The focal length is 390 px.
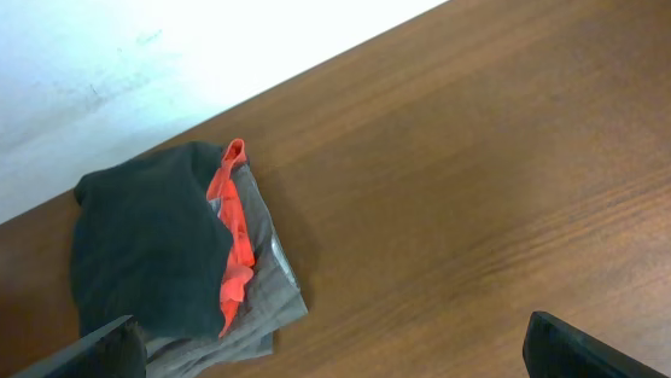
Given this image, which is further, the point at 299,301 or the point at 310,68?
the point at 310,68

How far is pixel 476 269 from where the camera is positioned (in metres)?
0.450

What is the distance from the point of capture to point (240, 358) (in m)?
0.455

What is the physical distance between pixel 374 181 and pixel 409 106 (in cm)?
12.7

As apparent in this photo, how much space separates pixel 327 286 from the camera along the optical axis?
0.484m

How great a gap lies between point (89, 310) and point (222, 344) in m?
0.159

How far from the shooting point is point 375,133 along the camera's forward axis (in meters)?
0.561

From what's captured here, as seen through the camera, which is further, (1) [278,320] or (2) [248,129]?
(2) [248,129]

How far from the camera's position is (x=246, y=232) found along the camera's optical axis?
19.74 inches

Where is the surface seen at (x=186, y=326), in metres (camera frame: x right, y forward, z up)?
(-0.154, 0.402, -0.143)

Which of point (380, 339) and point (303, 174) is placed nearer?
point (380, 339)

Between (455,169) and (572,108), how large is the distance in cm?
17.2

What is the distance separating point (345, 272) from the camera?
0.486 m

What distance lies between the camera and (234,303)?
17.52 inches

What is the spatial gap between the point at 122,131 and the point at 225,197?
0.233 meters

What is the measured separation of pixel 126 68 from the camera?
0.526 m

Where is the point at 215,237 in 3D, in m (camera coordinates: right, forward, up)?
(-0.137, 0.447, -0.055)
